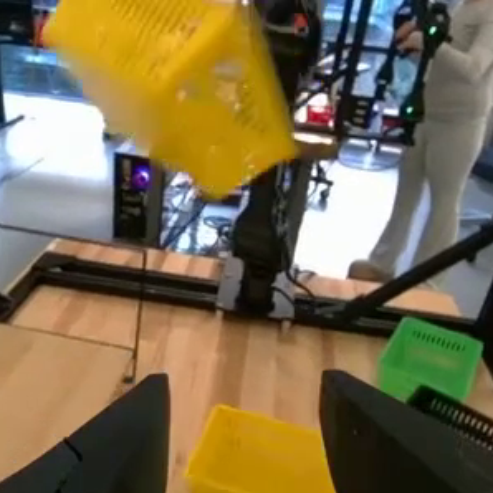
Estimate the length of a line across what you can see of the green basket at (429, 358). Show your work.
Physical size ~ 12.7 cm
Opposite edges: (384, 351), (474, 381)
Apparent size = sqrt((474 - 384)**2 + (381 - 351)**2) = 95 px
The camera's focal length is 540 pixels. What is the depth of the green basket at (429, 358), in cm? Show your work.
Depth = focal length * physical size / apparent size = 540 * 12.7 / 95 = 72.2 cm
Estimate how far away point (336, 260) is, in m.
2.968
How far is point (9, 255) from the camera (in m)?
2.791
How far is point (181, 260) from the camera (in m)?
1.020
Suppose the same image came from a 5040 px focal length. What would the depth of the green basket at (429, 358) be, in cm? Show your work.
Depth = focal length * physical size / apparent size = 5040 * 12.7 / 95 = 673.8 cm
